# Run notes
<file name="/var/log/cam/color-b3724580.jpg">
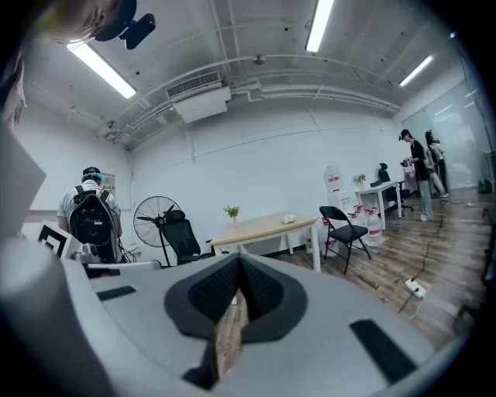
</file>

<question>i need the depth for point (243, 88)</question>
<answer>about 1.5 metres</answer>
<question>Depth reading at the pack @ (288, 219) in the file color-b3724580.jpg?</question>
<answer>about 1.0 metres</answer>
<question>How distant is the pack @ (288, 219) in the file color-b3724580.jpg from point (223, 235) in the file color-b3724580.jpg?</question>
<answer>about 0.7 metres</answer>
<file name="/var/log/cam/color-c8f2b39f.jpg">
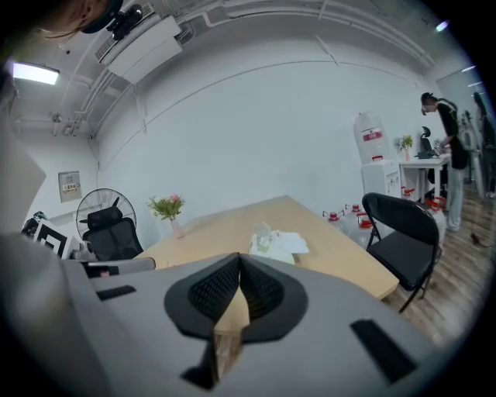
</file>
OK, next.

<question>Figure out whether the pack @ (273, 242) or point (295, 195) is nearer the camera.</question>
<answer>the pack @ (273, 242)</answer>
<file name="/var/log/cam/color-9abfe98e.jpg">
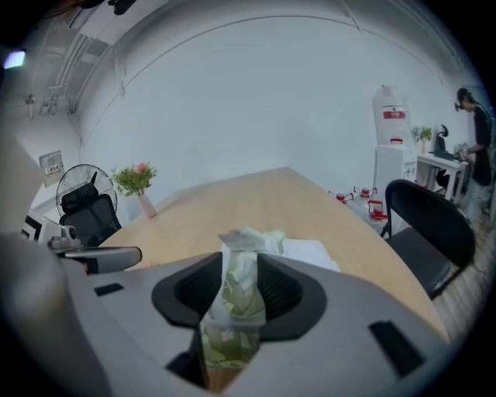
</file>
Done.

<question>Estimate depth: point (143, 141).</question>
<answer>about 0.9 metres</answer>
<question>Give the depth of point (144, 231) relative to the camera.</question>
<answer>about 0.4 metres</answer>
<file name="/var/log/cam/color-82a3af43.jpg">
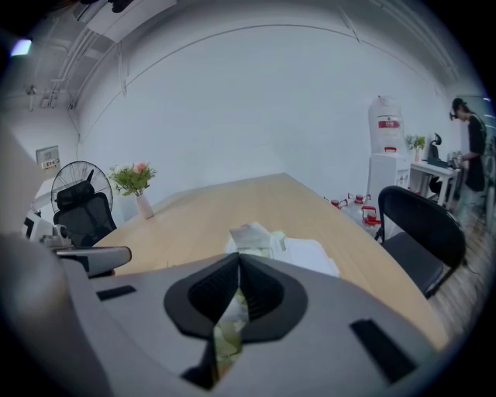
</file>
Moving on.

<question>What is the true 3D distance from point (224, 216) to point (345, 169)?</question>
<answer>about 1.0 metres</answer>
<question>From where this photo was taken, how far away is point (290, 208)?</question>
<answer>about 0.3 metres</answer>
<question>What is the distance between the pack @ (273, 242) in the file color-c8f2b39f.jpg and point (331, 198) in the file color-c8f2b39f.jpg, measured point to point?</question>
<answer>about 1.0 metres</answer>
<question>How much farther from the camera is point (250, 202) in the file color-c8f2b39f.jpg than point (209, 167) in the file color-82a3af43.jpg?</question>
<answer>0.2 metres</answer>
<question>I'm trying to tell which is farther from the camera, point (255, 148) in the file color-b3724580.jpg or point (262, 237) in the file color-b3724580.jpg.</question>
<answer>point (255, 148) in the file color-b3724580.jpg</answer>
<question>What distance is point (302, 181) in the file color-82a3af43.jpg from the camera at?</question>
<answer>about 0.9 metres</answer>
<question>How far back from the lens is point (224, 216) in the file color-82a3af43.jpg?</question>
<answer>about 0.4 metres</answer>
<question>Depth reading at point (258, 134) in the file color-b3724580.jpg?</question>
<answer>about 2.0 metres</answer>
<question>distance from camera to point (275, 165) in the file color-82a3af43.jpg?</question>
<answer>about 0.8 metres</answer>
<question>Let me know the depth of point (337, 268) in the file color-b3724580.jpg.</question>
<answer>about 1.1 metres</answer>
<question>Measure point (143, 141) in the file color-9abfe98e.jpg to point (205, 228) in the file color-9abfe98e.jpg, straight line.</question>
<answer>about 1.2 metres</answer>
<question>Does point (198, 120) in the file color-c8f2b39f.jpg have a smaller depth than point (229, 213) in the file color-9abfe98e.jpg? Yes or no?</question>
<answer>no</answer>
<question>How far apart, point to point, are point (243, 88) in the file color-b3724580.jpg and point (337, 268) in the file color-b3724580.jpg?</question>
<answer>about 2.9 metres</answer>
